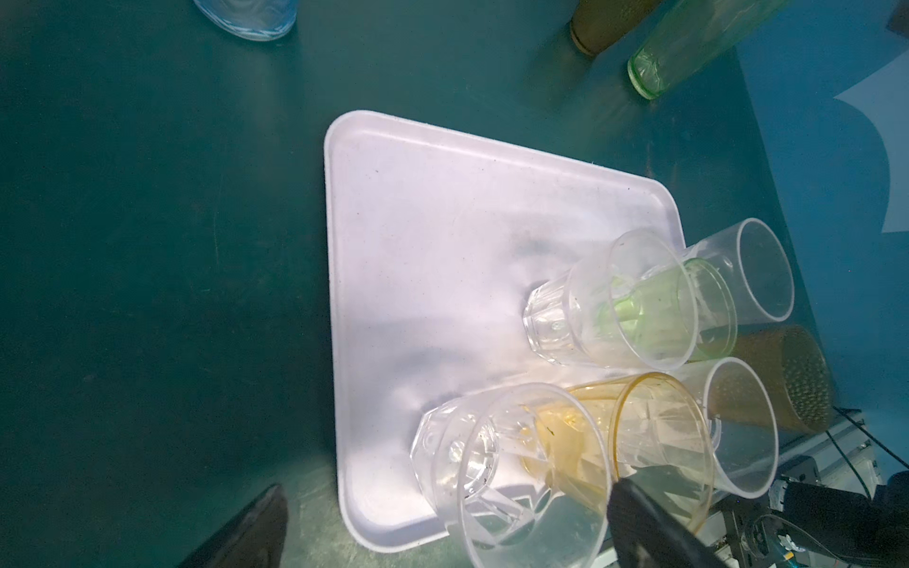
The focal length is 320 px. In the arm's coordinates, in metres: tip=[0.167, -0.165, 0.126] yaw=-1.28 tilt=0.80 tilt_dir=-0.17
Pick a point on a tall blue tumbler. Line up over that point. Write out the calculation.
Tall blue tumbler: pixel (260, 20)
Spot straight below the gripper: (368, 441)
Gap right in the image ≈ -0.082 m
Gap up in the image ≈ 0.241 m
Image right, in the arm's axes = (cos(yaw), sin(yaw)) = (cos(-1.28), sin(-1.28)) = (0.287, -0.958)
Image up, in the arm's axes = (-sin(yaw), cos(yaw)) = (0.958, 0.287)
Move = gap right × image right + gap up × image up = -0.082 × (0.287, -0.958) + 0.241 × (0.958, 0.287) = (0.207, 0.148) m
Target = tip + move = (0.167, -0.165) + (0.207, 0.148) = (0.374, -0.017) m
Distance to move = √(0.207² + 0.148²) = 0.254 m
Lined up to begin with (within 0.02 m)? 0.254 ≥ 0.02, so no
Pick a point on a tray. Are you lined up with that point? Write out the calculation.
Tray: pixel (462, 217)
Spot straight below the gripper: (368, 441)
Gap right in the image ≈ 0.065 m
Gap up in the image ≈ 0.152 m
Image right, in the arm's axes = (cos(yaw), sin(yaw)) = (cos(-1.28), sin(-1.28)) = (0.287, -0.958)
Image up, in the arm's axes = (-sin(yaw), cos(yaw)) = (0.958, 0.287)
Move = gap right × image right + gap up × image up = 0.065 × (0.287, -0.958) + 0.152 × (0.958, 0.287) = (0.164, -0.019) m
Target = tip + move = (0.167, -0.165) + (0.164, -0.019) = (0.331, -0.184) m
Distance to move = √(0.164² + (-0.019)²) = 0.165 m
Lined up (within 0.02 m)? 0.165 ≥ 0.02, so no
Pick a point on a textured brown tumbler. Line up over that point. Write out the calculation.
Textured brown tumbler: pixel (604, 20)
Spot straight below the gripper: (368, 441)
Gap right in the image ≈ 0.220 m
Gap up in the image ≈ 0.383 m
Image right, in the arm's axes = (cos(yaw), sin(yaw)) = (cos(-1.28), sin(-1.28)) = (0.287, -0.958)
Image up, in the arm's axes = (-sin(yaw), cos(yaw)) = (0.958, 0.287)
Move = gap right × image right + gap up × image up = 0.220 × (0.287, -0.958) + 0.383 × (0.958, 0.287) = (0.430, -0.101) m
Target = tip + move = (0.167, -0.165) + (0.430, -0.101) = (0.597, -0.266) m
Distance to move = √(0.430² + (-0.101)²) = 0.442 m
Lined up to begin with (within 0.02 m)? 0.442 ≥ 0.02, so no
